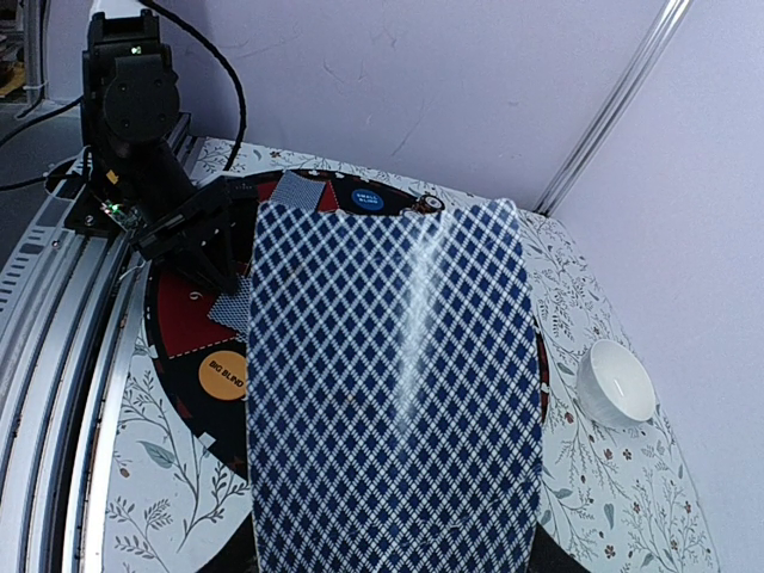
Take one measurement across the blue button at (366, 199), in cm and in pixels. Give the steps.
Real size ~ 4.9 cm
Opposite edges: (352, 194), (383, 205)
Apparent size = sqrt((383 - 352)**2 + (205 - 194)**2) = 33 px
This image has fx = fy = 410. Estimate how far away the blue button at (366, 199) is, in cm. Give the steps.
Distance from the camera = focal length * real size / apparent size = 410 * 4.9 / 33 = 60.9 cm
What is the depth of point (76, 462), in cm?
23.9
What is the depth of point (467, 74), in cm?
61.3
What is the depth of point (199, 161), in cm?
51.6
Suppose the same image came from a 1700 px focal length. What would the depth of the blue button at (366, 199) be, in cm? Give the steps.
Distance from the camera = focal length * real size / apparent size = 1700 * 4.9 / 33 = 252.4 cm
